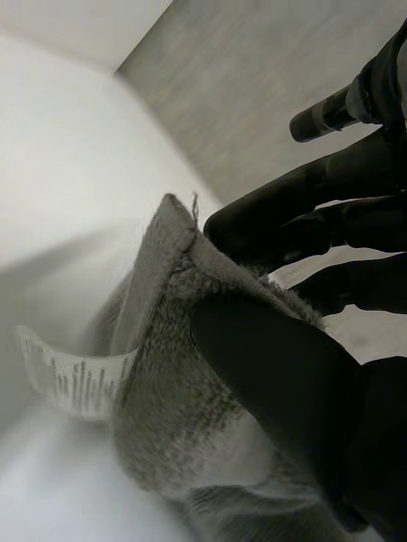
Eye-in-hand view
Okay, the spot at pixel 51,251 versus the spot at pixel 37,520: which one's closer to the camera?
The spot at pixel 37,520.

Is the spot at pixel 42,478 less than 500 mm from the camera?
Yep.

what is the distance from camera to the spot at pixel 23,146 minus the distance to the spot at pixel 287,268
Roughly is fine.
-409 mm.

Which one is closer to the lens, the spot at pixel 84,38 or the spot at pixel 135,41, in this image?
The spot at pixel 84,38.

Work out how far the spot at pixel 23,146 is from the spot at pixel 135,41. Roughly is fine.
444 mm.

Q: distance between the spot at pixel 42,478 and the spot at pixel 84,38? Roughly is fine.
606 mm.

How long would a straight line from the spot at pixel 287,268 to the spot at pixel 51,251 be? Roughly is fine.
554 mm.

